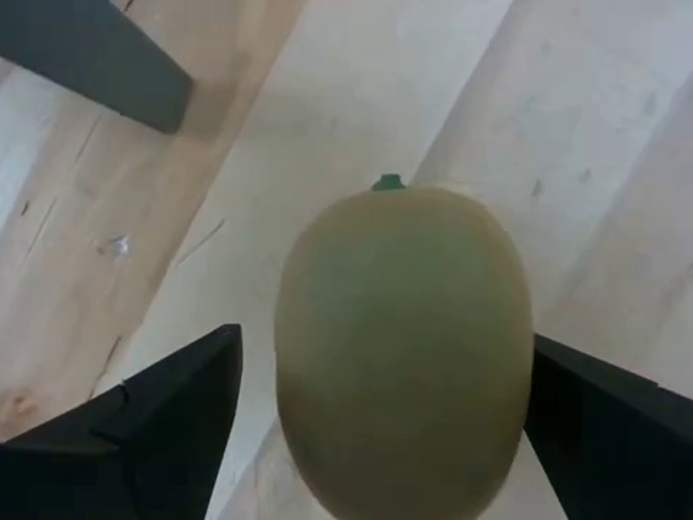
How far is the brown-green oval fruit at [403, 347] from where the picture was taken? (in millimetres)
82 millimeters.

